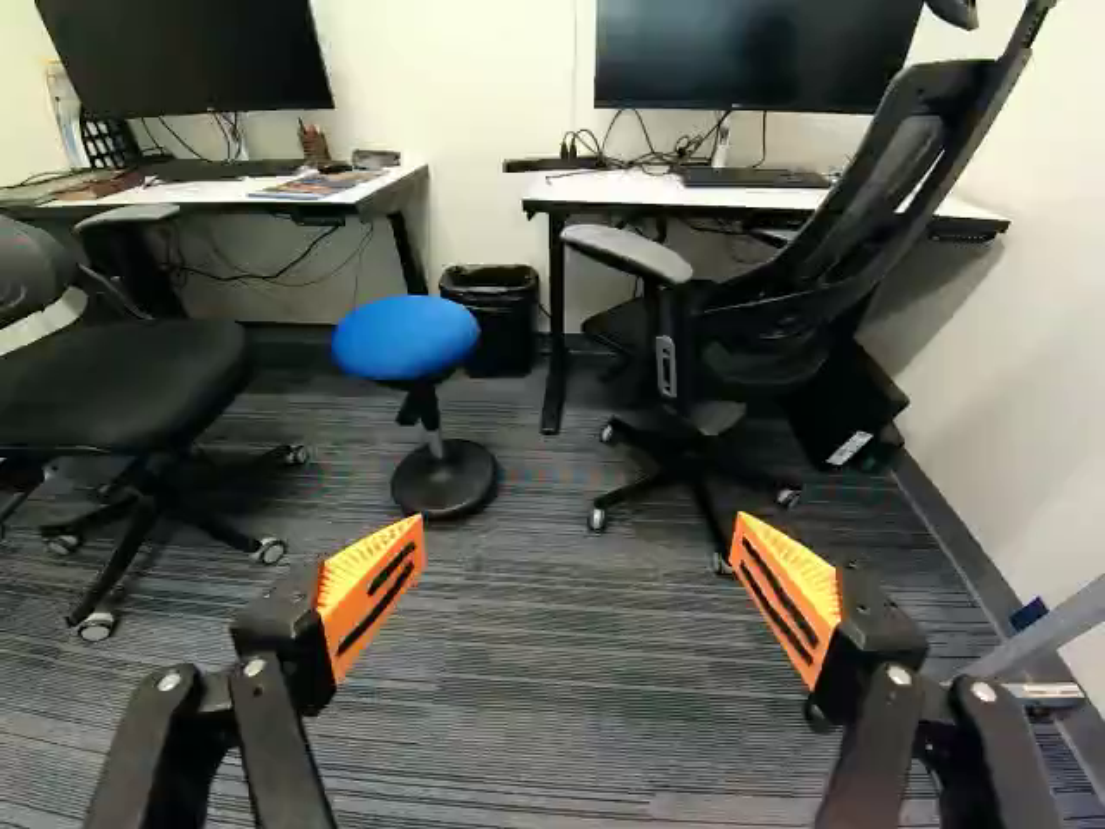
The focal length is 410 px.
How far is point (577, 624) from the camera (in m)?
1.000
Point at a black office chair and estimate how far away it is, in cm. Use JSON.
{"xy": [743, 329], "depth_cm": 72.4}
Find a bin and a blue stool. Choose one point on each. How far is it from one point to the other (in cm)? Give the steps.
Bin: at (491, 320), depth ≈ 161.9 cm
Blue stool: at (408, 339), depth ≈ 87.0 cm
Gap across the image ≈ 24.9 cm
Depth gap = 161.9 - 87.0 = 74.9 cm
Total distance = sqrt(gap across the image^2 + depth gap^2) = sqrt(24.9^2 + 74.9^2) = 78.9 cm
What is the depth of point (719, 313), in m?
0.702
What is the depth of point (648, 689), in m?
0.893
